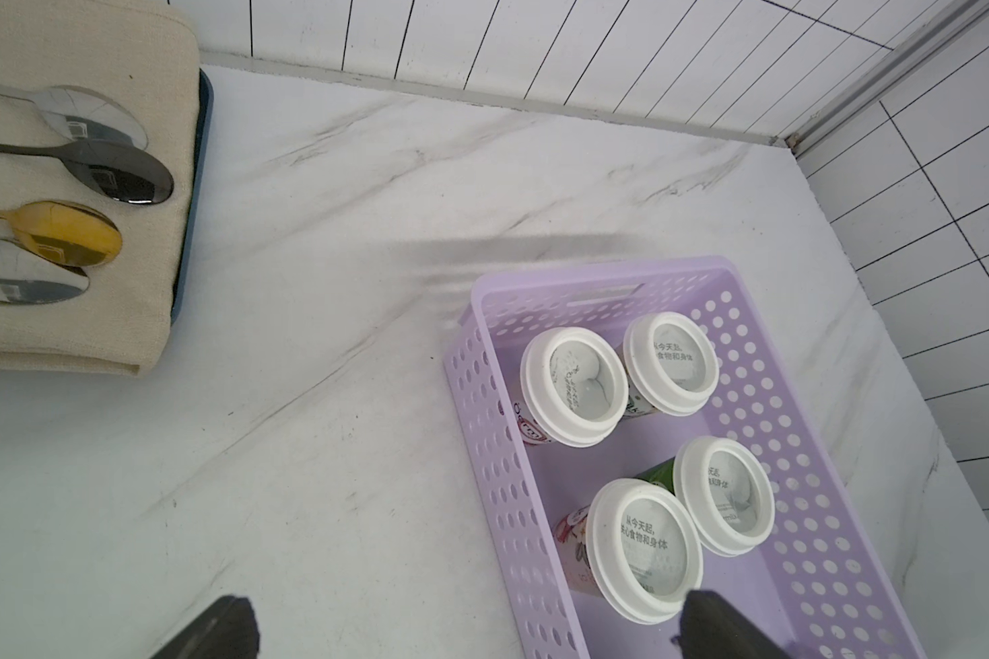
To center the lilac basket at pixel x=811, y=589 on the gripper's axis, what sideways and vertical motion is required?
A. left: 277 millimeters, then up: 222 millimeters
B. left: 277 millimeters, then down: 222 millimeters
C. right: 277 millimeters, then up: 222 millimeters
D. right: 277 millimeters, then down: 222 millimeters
D.

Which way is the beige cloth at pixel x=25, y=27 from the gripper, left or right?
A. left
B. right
A.

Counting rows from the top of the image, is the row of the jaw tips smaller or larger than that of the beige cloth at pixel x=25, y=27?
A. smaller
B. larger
B.

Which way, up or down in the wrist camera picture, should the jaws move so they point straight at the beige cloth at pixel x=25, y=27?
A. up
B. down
A.

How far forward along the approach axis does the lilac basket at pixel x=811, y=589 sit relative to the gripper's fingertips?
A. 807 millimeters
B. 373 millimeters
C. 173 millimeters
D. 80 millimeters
C.

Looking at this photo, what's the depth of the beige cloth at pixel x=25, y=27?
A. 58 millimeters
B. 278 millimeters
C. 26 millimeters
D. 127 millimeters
B.

